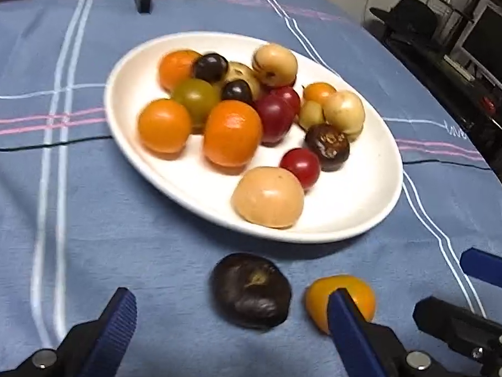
Which is nearer to the camera, would you say: the white plate or the dark fruit?
=> dark fruit
I'm wondering whether the dark fruit is less wide than 9.9 cm.
=> Yes
